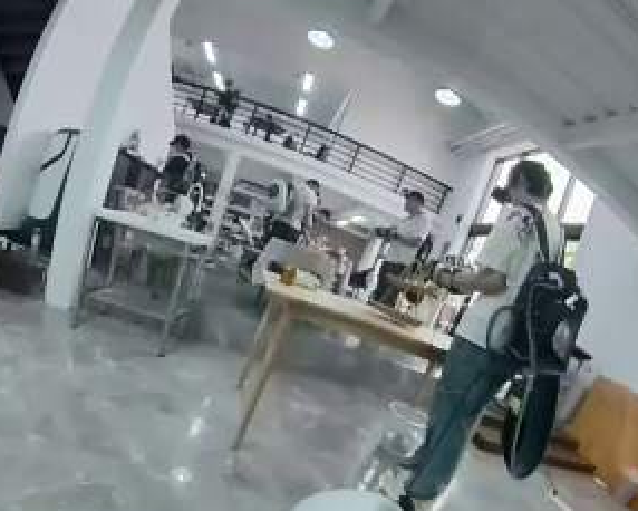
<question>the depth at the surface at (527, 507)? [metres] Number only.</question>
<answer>1.54</answer>
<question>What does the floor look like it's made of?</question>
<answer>It looks like polished stone or glossy tile.</answer>
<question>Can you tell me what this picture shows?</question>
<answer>A tilted view of a bright, high-ceilinged room where several people stand at tables, with a railed balcony above and a person wearing a backpack in the foreground.</answer>
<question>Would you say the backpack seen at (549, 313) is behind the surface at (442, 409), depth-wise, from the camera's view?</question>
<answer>no</answer>
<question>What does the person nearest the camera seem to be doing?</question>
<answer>Handling something at a table</answer>
